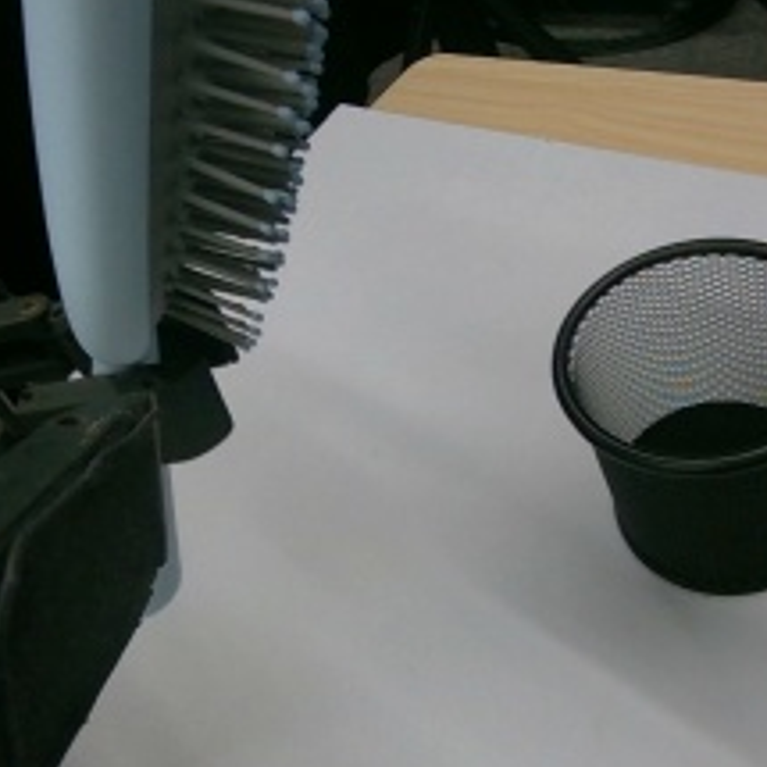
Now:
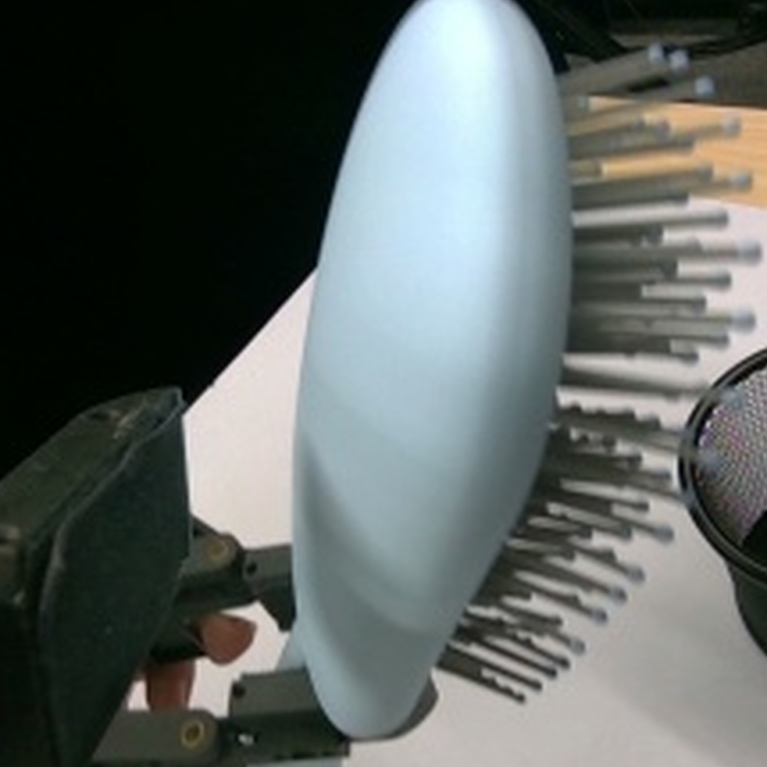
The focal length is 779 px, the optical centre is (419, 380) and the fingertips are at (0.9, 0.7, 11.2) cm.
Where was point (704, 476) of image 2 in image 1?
[579, 374]
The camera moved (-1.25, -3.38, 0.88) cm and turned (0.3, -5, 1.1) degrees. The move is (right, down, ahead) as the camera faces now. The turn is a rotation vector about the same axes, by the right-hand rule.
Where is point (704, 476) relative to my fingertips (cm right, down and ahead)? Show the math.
In image 1: (579, 374)
Lens distortion: small
Corrected for the turn = (579, 374) rotated by (-0.3, 5, -1.1) degrees = (651, 374)
Parallax in y = 374 - 476 = -102 px
Pixels from centre = 374 - 380 = -6 px
Depth = (focal length * move down - pixels from centre * move ahead) / parallax = (779 * (-3.38) - (-6) * 0.88) / (-102) = (-2633.02 - (-5.28)) / (-102) = -2627.74 / (-102) = 25.8 cm
Right of the camera = (x - centre x) * depth / focal length = (704 - 419) * 25.8 / 779 = 9.4 cm
Down from the camera = (y - centre y) * depth / focal length = (476 - 380) * 25.8 / 779 = 3.2 cm
From the fingertips = (right, down, depth) - fingertips = (9.4, 3.2, 25.8) - (0.9, 0.7, 11.2) = (8.5, 2.5, 14.6) cm
Between the fingers? no
